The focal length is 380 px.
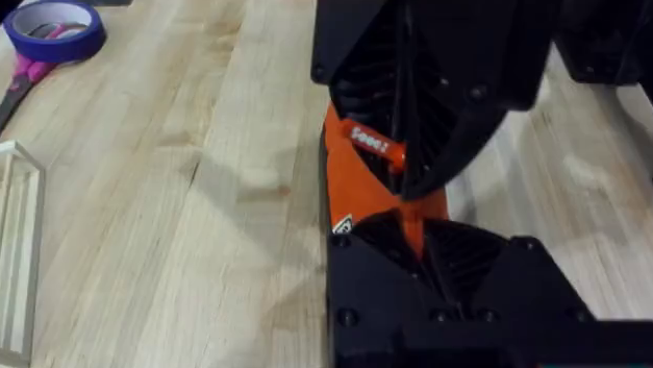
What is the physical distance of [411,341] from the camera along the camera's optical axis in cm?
10.1

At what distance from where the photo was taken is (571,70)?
396mm

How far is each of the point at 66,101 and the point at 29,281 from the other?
0.202 m

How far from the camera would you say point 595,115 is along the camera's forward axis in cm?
36.3

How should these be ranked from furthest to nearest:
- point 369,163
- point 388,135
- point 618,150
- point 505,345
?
point 618,150 > point 369,163 > point 388,135 > point 505,345

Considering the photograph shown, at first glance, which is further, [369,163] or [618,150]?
[618,150]

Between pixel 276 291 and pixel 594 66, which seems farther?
pixel 594 66

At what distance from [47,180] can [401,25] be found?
347mm

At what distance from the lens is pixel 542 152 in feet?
1.121

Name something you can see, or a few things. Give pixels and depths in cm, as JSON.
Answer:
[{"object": "bag", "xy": [353, 164], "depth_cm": 21.5}]

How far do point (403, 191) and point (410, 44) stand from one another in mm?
63

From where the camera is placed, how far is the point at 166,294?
11.07 inches

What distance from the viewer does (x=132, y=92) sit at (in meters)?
0.398

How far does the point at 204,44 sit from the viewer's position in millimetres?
436

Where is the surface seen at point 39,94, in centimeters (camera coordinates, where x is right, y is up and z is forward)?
(-30.5, 9.5, 40.1)

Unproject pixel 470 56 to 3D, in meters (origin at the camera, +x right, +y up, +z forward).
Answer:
(0.044, 0.039, 0.117)

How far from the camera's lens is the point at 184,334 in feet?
0.871

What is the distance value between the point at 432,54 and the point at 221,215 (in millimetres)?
236
